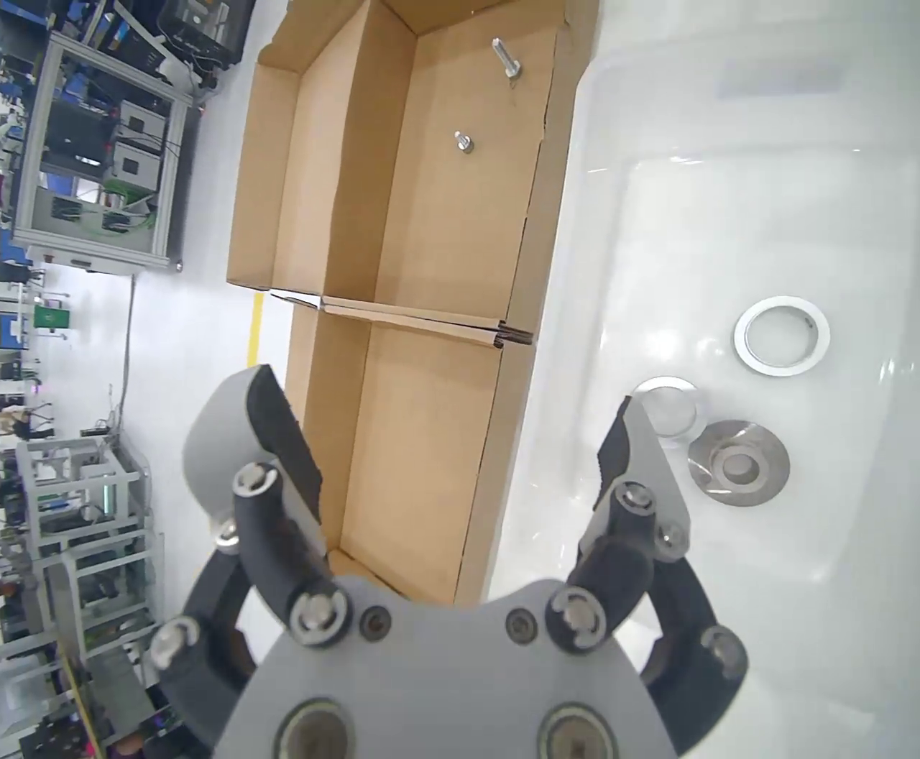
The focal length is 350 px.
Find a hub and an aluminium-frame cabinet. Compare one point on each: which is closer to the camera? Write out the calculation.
Hub: pixel (740, 464), depth ≈ 20.6 cm
Aluminium-frame cabinet: pixel (101, 144), depth ≈ 224.8 cm
Depths: 20.6 < 224.8
Closer to the camera: hub
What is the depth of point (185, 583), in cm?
259.7
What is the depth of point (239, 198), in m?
0.476
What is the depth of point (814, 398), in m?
0.198
